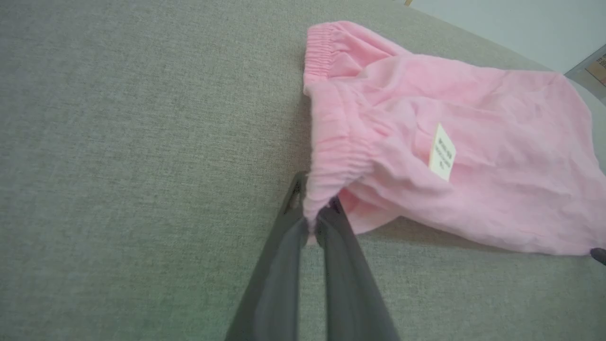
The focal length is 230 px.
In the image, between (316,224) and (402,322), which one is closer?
(316,224)

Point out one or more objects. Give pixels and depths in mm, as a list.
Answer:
- waistband [331, 156]: 88 mm

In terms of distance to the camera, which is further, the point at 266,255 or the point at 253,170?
the point at 253,170

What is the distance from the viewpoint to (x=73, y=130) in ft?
0.392

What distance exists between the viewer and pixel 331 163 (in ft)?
0.287

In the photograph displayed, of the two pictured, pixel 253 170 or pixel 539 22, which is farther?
pixel 539 22

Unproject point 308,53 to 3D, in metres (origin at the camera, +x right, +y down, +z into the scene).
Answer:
(0.006, -0.084, 0.178)

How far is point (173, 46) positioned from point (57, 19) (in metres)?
0.081

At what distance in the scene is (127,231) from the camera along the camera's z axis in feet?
0.353

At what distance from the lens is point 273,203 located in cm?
13.1

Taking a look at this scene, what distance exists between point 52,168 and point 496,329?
27.2 cm

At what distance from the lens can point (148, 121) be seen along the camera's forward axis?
13.2 centimetres

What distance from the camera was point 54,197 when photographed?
105 millimetres

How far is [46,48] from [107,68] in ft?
0.138

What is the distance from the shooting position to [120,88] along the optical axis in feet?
0.448

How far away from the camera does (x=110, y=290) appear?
97 mm

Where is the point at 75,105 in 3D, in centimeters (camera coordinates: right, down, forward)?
(-12.7, -3.2, 12.5)

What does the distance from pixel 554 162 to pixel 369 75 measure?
0.523 ft
